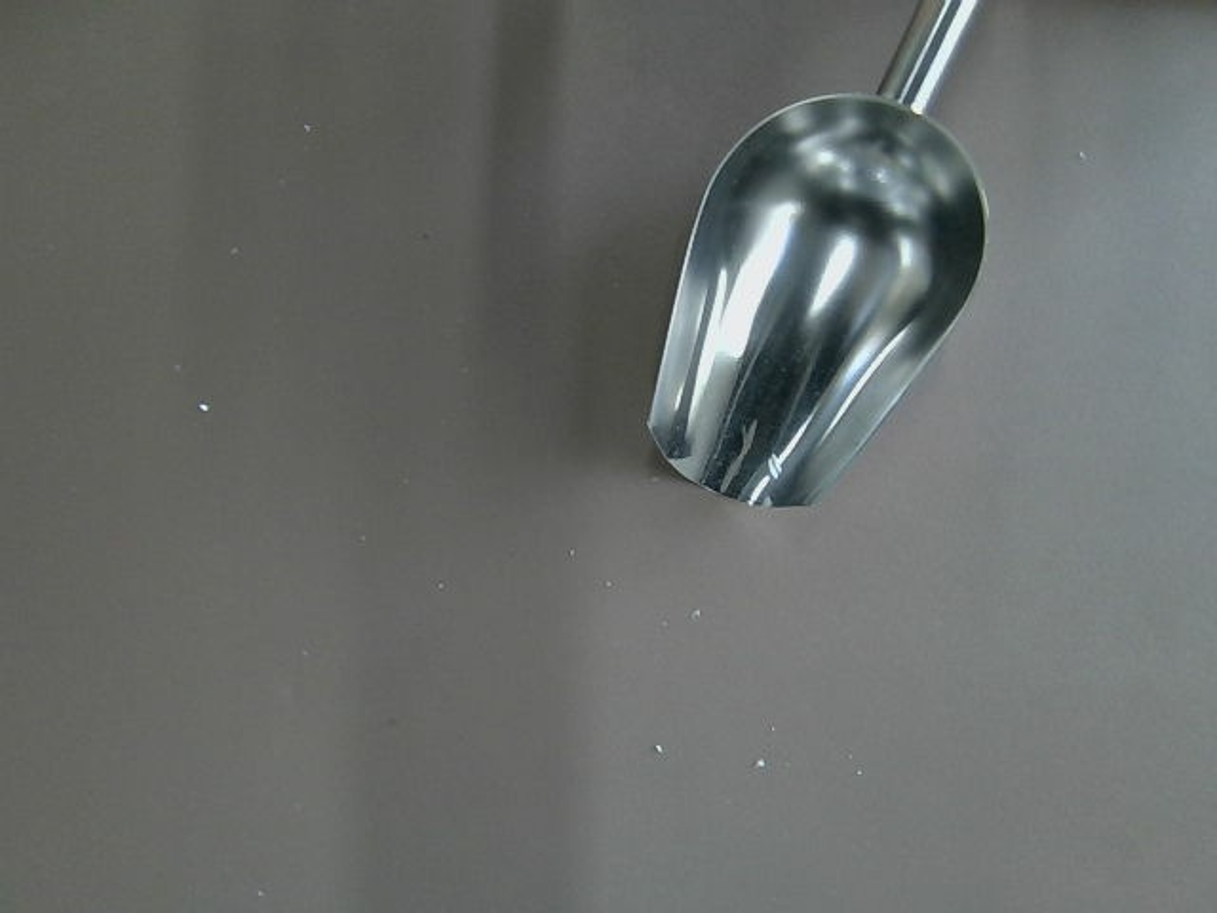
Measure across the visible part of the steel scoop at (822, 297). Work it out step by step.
Real size ≈ 15.6 cm
Edges: (765, 507), (885, 72)
Apparent size = √((885 - 765)² + (507 - 72)²) = 451 px
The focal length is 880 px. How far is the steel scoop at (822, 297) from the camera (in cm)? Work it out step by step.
Depth = focal length · real size / apparent size = 880 · 15.6 / 451 = 30.4 cm
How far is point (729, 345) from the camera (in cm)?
31.8
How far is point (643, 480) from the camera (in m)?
0.343
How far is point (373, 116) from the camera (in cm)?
34.8
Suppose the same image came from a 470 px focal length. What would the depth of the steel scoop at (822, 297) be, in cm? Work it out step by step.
Depth = focal length · real size / apparent size = 470 · 15.6 / 451 = 16.3 cm
